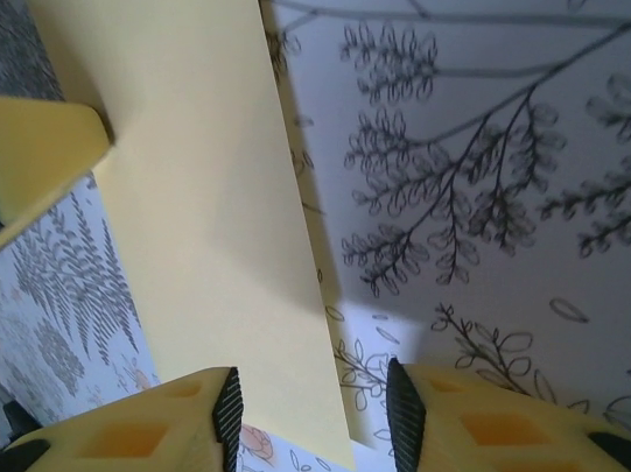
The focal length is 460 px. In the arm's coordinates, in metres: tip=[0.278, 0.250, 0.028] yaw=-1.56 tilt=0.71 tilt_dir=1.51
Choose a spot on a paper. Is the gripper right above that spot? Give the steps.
Paper: pixel (149, 19)
Going straight down, the gripper lands at: (361, 345)
Gap right in the picture ≈ -0.064 m
Gap up in the picture ≈ 0.070 m
Picture right, in the arm's axes = (cos(yaw), sin(yaw)) = (cos(-1.56), sin(-1.56)) = (0.011, -1.000)
Picture up, in the arm's axes = (-sin(yaw), cos(yaw)) = (1.000, 0.011)
Move = gap right × picture right + gap up × picture up = -0.064 × (0.011, -1.000) + 0.070 × (1.000, 0.011) = (0.069, 0.065) m
New position = tip + move = (0.278, 0.250) + (0.069, 0.065) = (0.347, 0.315) m
Length of the move = √(0.069² + 0.065²) = 0.095 m
Lined up (within 0.02 m)? 0.095 ≥ 0.02, so no
